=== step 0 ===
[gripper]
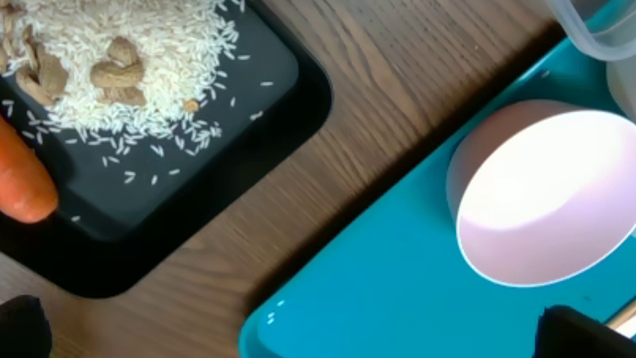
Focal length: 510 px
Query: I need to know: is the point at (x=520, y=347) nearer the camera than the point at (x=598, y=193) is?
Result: No.
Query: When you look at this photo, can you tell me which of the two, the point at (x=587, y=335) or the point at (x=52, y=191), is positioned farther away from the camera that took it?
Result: point at (x=52, y=191)
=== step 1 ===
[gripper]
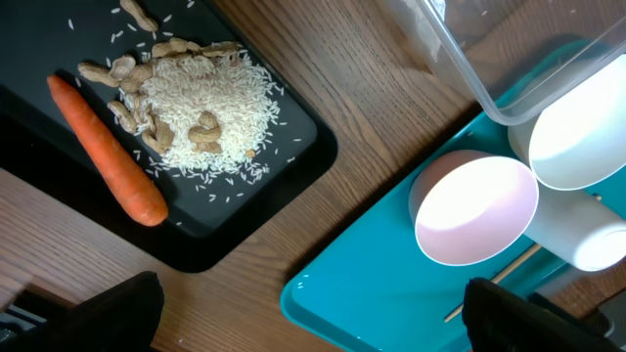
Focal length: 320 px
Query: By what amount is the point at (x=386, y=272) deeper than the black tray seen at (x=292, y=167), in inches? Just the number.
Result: 3.4
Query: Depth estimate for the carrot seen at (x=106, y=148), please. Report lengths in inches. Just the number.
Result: 9.6
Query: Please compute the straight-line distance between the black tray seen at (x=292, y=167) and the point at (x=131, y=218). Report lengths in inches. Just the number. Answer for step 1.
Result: 6.0
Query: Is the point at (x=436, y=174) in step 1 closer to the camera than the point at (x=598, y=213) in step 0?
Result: Yes.
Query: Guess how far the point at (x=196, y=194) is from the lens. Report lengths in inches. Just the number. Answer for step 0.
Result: 11.9
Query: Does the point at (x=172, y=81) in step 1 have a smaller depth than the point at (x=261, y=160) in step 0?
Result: Yes.
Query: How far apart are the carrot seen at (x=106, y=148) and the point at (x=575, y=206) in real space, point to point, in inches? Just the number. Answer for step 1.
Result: 16.4
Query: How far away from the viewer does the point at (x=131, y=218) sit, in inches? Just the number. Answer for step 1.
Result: 11.1
